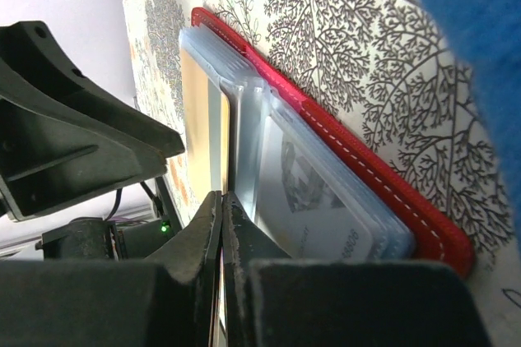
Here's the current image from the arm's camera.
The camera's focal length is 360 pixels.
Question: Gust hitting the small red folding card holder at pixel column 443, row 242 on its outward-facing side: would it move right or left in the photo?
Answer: Left

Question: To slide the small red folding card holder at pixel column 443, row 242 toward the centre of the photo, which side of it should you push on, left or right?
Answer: Right

